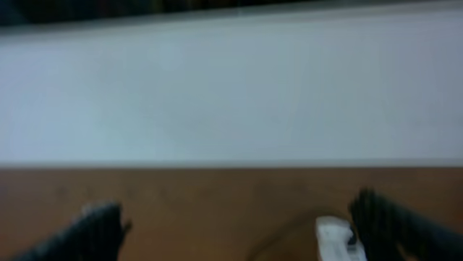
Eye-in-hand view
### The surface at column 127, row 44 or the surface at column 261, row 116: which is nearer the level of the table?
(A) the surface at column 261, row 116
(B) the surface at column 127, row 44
A

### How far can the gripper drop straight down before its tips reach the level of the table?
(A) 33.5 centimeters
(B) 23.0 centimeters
A

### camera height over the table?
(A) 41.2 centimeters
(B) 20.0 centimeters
A

